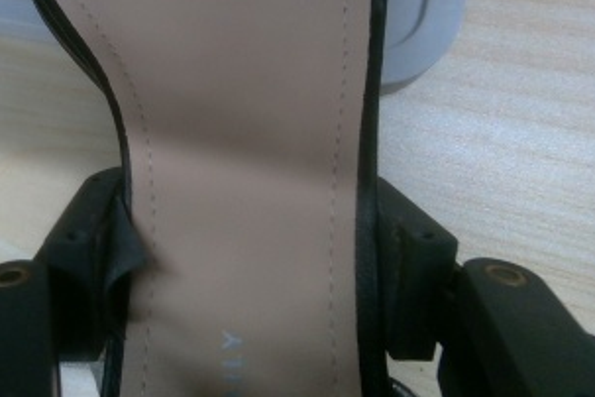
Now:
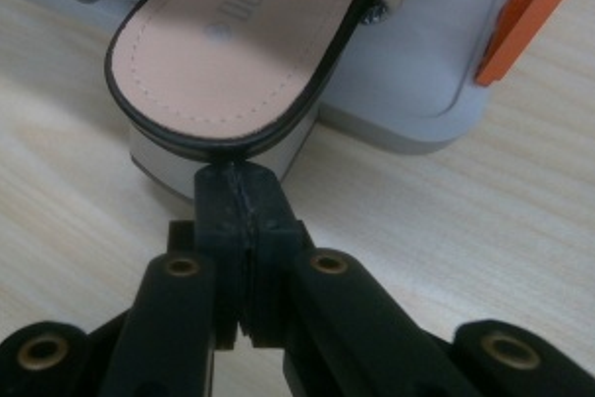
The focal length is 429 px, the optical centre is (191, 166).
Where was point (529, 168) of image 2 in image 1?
[532, 75]
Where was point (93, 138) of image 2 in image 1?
[0, 171]
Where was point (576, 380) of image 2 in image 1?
on the gripper
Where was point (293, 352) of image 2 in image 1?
on the gripper
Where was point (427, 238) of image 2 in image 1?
[415, 198]
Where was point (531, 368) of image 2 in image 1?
on the gripper
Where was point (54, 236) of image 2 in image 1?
out of view
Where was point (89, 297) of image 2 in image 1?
hidden
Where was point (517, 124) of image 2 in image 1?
[511, 20]
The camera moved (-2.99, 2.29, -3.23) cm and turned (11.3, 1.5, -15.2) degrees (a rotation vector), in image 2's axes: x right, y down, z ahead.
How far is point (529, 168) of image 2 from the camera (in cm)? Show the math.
In image 1: (532, 75)
Lens distortion: small
Corrected for the turn = (532, 75) rotated by (-11.3, -1.5, 15.2) degrees = (514, 249)
Disparity in y = 249 − 168 = 81 px
Pixels from centre = 249 − 166 = 83 px
Depth = (focal length × move down − pixels from centre × move ahead) / disparity = (429 × 2.29 − 83 × (-3.23)) / 81 = (982.41 − (-268.09)) / 81 = 1250.5 / 81 = 15.4 cm
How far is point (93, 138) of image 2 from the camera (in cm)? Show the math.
In image 1: (0, 171)
Lens distortion: small
Corrected for the turn = (0, 171) rotated by (-11.3, -1.5, 15.2) degrees = (-21, 203)
Disparity in x = -21 − 93 = -114 px
Pixels from centre = -21 − 191 = -212 px
Depth = (focal length × move right − pixels from centre × move ahead) / disparity = (429 × (-2.99) − (-212) × (-3.23)) / (-114) = (-1282.71 − 684.76) / (-114) = -1967.47 / (-114) = 17.3 cm
